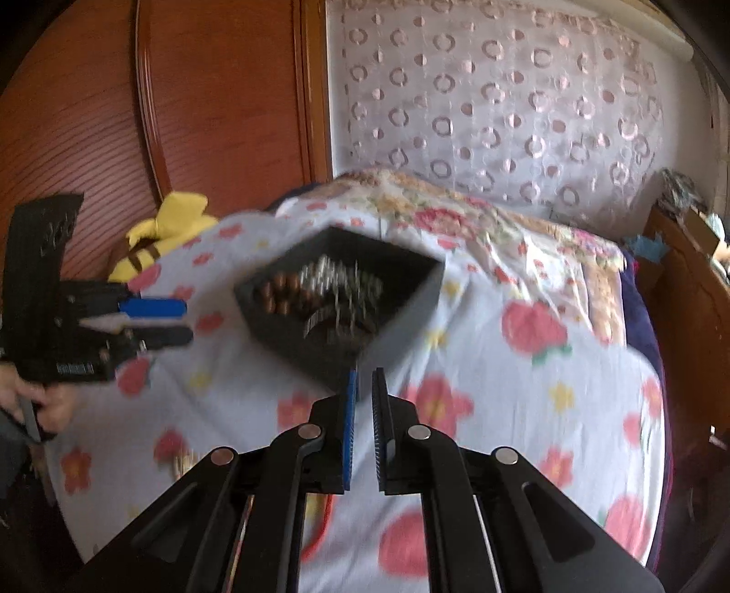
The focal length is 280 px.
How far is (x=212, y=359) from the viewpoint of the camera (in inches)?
8.81

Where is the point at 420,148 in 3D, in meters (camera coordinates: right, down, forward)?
(0.414, -1.149, 1.758)

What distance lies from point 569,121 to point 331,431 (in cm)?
202.6

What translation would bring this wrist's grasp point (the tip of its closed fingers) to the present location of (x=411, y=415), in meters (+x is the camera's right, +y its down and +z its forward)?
(0.015, 0.000, -0.039)

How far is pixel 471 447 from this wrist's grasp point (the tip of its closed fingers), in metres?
0.10

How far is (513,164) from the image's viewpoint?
149.7cm

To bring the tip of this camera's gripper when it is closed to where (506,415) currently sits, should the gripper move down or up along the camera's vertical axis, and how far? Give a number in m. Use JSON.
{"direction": "down", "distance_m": 0.044}

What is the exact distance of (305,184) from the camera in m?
1.25

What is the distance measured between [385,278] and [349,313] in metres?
0.06

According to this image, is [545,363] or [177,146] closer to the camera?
[545,363]

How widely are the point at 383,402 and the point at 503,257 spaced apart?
0.85 meters

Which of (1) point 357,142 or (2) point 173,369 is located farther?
(1) point 357,142

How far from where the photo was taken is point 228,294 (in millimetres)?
290

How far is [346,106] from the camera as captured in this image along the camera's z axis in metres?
1.77

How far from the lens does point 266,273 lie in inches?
9.22

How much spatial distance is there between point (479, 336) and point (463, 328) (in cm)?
1.6

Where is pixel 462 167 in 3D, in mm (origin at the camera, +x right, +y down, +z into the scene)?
(695, -983, 1701)

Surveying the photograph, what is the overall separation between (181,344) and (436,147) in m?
2.02

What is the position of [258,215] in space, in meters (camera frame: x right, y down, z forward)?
(-0.181, -0.159, 0.444)

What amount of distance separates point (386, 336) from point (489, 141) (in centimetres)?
190.5

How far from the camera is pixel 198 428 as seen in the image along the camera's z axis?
0.572 ft

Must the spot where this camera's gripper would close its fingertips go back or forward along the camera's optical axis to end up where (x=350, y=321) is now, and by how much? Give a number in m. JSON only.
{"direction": "forward", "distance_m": 0.098}

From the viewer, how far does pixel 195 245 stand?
1.248 ft

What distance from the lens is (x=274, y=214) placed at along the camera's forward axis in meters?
0.91

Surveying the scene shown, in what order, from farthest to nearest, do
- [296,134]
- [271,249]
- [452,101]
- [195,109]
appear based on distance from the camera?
[452,101] > [296,134] > [195,109] > [271,249]

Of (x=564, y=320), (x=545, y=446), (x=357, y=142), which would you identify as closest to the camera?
(x=545, y=446)

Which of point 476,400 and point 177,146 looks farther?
point 177,146
